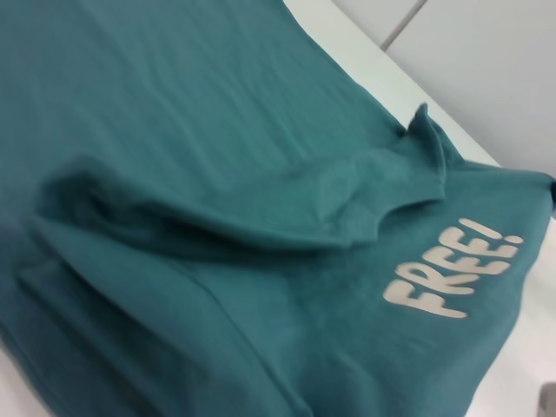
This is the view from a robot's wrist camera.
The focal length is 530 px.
Tell me how far into the scene the spot at column 131, row 155 sits, measured from the camera. Answer in mm. Tell me briefly. Around 310 millimeters.
The spot at column 474, row 58 vs the spot at column 237, row 101: is the first one nearer the camera? Write 1 for yes and 0 for no. 0
The spot at column 215, row 63 is further than the spot at column 64, row 181 by how much in mm? Tell me briefly. About 189 millimeters further away.
